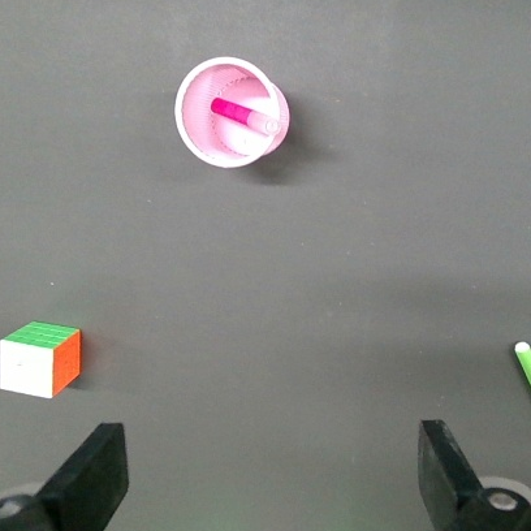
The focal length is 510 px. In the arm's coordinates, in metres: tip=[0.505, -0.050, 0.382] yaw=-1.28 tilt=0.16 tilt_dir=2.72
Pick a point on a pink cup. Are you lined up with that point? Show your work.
Pink cup: pixel (225, 142)
Where the gripper would land: (333, 248)
Error right in the image ≈ -0.110 m
Error up in the image ≈ 0.113 m
Image right, in the arm's axes = (cos(yaw), sin(yaw)) = (cos(-1.28), sin(-1.28)) = (0.287, -0.958)
Image up, in the arm's axes = (-sin(yaw), cos(yaw)) = (0.958, 0.287)
Move = error right × image right + error up × image up = -0.110 × (0.287, -0.958) + 0.113 × (0.958, 0.287) = (0.077, 0.138) m
New position = tip + move = (0.505, -0.050) + (0.077, 0.138) = (0.582, 0.088) m
Distance to move = √(0.077² + 0.138²) = 0.158 m
Lined up (within 0.02 m)? 0.158 ≥ 0.02, so no
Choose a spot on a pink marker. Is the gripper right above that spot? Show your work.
Pink marker: pixel (225, 108)
Where the gripper would land: (333, 248)
Error right in the image ≈ -0.100 m
Error up in the image ≈ 0.145 m
Image right, in the arm's axes = (cos(yaw), sin(yaw)) = (cos(-1.28), sin(-1.28)) = (0.287, -0.958)
Image up, in the arm's axes = (-sin(yaw), cos(yaw)) = (0.958, 0.287)
Move = error right × image right + error up × image up = -0.100 × (0.287, -0.958) + 0.145 × (0.958, 0.287) = (0.110, 0.137) m
New position = tip + move = (0.505, -0.050) + (0.110, 0.137) = (0.615, 0.087) m
Distance to move = √(0.110² + 0.137²) = 0.176 m
Lined up (within 0.02 m)? 0.176 ≥ 0.02, so no
